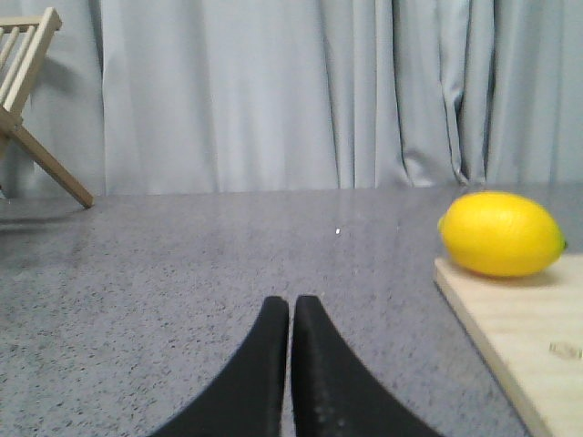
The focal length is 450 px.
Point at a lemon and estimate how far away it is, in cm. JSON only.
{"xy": [496, 232], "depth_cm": 33.3}
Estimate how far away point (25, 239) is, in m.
0.540
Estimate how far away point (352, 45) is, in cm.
67.4
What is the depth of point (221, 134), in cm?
71.3
